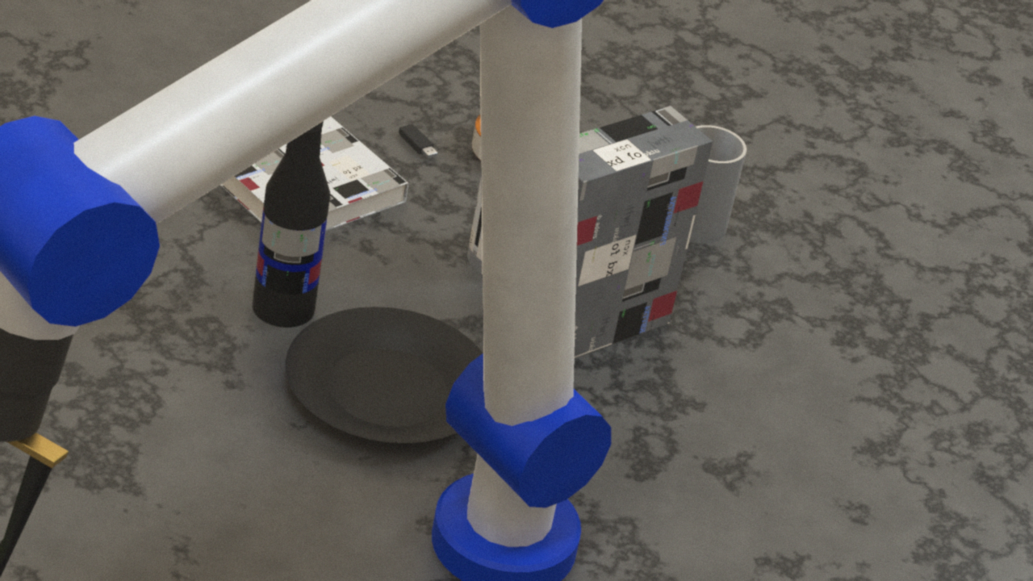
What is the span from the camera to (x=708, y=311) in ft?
8.519

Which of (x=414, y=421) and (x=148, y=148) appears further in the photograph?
(x=414, y=421)

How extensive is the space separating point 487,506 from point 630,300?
0.361 meters

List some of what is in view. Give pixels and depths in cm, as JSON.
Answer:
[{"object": "plate", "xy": [379, 372], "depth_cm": 243.9}, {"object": "bottle", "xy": [292, 235], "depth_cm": 240.9}]

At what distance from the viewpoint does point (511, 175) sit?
77.14 inches

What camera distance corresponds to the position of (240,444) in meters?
2.338

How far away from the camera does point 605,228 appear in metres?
2.415

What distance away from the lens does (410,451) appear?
236.5cm

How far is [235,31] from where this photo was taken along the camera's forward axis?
2863 mm

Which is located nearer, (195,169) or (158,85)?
(195,169)

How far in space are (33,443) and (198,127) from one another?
25.2 cm

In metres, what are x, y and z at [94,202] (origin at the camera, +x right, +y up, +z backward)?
(-0.268, 0.056, -1.668)

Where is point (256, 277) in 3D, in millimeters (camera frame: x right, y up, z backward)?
(-245, 12, -2468)

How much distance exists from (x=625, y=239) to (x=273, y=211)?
12.89 inches

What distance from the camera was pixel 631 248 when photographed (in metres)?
2.458

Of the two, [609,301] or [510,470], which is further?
[609,301]

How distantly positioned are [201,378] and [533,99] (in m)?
0.619

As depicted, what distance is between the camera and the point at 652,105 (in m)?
2.874
